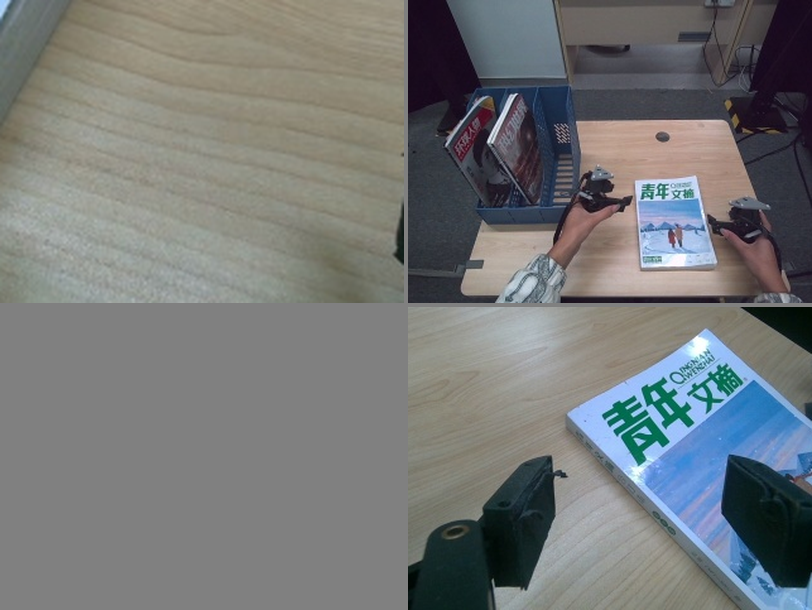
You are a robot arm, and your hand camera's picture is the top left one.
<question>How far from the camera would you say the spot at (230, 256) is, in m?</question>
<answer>0.116 metres.</answer>
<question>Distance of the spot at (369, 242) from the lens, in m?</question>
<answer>0.122 metres.</answer>
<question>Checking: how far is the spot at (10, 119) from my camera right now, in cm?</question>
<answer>12.3 centimetres.</answer>
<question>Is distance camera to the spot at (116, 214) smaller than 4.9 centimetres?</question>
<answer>No.</answer>
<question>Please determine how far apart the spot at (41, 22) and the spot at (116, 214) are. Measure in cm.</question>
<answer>5.2 centimetres.</answer>
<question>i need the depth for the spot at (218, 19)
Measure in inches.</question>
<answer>5.8 inches.</answer>
